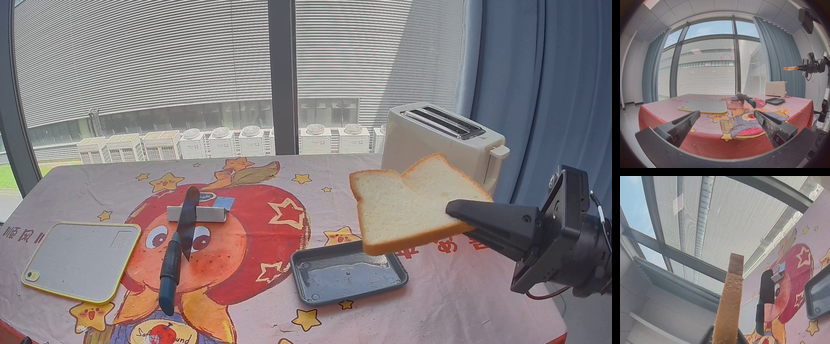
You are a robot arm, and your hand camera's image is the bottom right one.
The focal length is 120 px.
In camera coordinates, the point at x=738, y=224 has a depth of 110 cm.
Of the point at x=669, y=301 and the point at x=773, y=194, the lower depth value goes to the point at x=773, y=194.
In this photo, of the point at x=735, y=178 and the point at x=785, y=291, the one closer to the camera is the point at x=785, y=291.
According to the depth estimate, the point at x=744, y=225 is 108 cm from the camera.
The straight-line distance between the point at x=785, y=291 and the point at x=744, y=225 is 81 cm.
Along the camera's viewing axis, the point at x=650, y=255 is 239 cm out.
